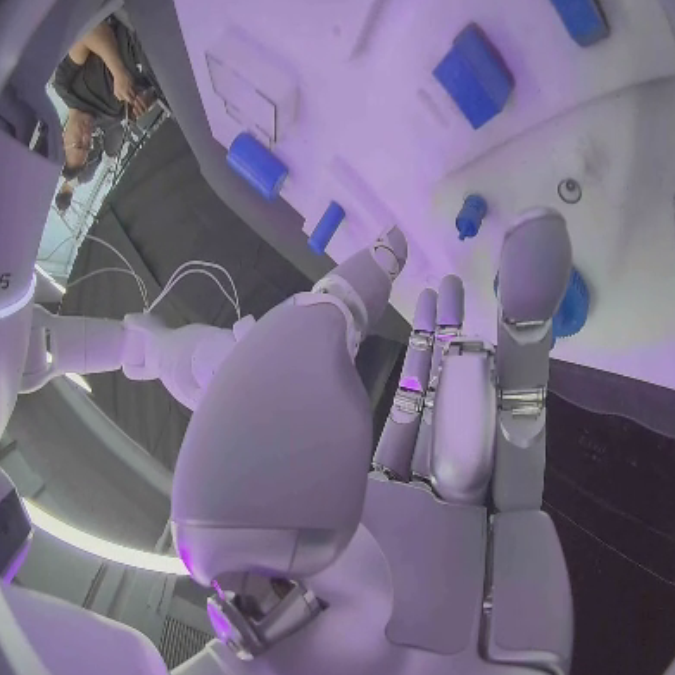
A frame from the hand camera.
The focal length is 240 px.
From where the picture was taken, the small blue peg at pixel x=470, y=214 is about 93 mm away.
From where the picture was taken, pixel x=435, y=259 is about 164 mm away.
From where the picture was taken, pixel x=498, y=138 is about 65 mm away.
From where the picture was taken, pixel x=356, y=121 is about 114 mm away.
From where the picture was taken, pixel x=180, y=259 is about 1141 mm away.
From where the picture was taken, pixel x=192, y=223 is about 1181 mm away.
